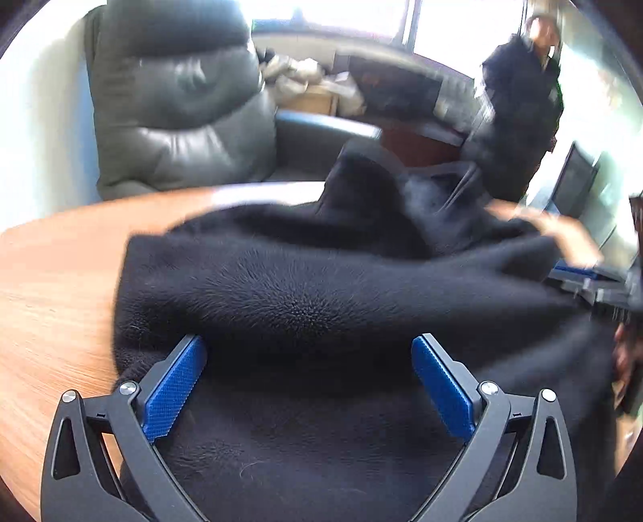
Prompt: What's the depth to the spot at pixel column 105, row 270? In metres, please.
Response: Around 0.161 metres.

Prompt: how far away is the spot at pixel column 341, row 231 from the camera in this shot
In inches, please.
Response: Roughly 7.8 inches.

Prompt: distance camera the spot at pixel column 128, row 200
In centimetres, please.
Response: The depth is 23.1 centimetres.

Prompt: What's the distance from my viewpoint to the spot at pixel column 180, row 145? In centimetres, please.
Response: 50.6 centimetres, roughly.

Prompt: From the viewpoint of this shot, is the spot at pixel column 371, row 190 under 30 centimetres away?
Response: yep

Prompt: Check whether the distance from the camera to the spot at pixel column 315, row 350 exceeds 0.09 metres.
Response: yep

